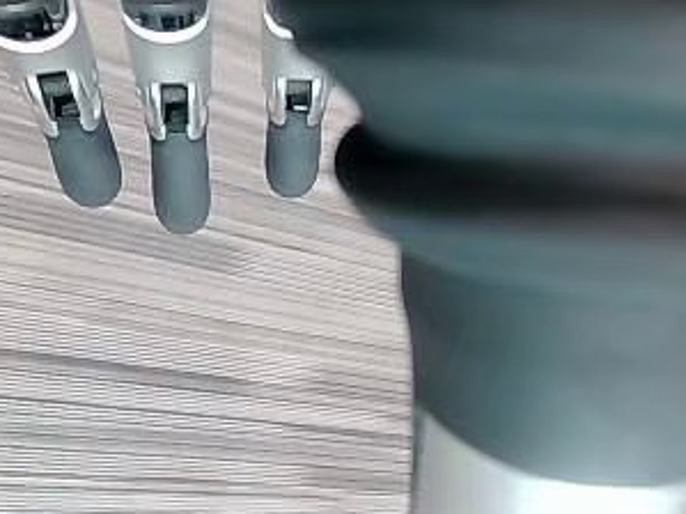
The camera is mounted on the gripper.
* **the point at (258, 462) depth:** 62cm.
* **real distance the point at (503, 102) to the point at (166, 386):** 55cm.
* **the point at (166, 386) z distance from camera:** 57cm.
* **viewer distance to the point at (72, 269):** 52cm.
